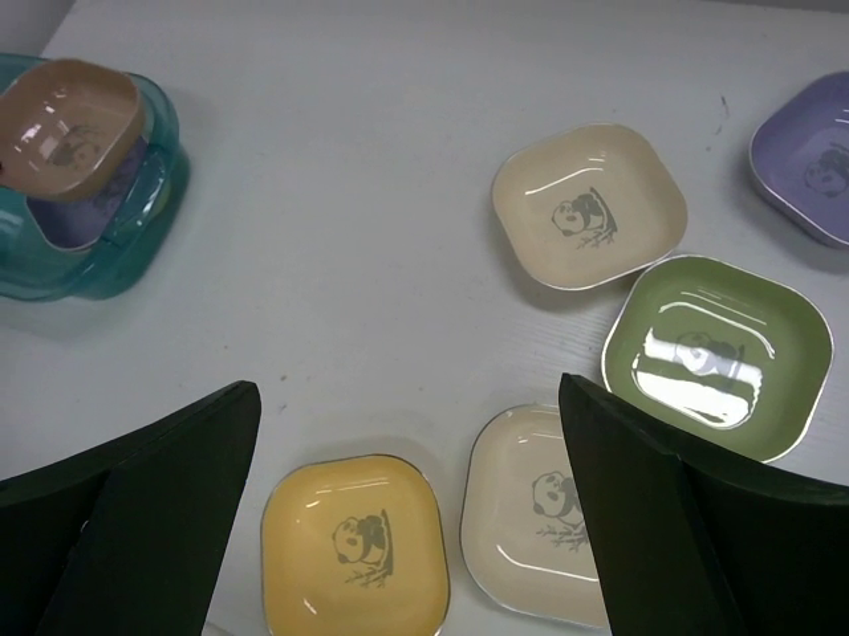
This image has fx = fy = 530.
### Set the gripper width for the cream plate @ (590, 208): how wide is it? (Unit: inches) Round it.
Roughly 6 inches.

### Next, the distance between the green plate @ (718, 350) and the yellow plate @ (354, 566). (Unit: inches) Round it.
About 13 inches, straight-line.

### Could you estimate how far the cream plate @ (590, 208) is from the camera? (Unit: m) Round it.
Its depth is about 0.47 metres.

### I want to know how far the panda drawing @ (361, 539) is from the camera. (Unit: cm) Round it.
It's 41 centimetres away.

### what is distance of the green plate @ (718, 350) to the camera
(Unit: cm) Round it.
The camera is 41 centimetres from the green plate @ (718, 350).

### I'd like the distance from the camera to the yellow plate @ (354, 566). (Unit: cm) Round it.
41 centimetres from the camera.

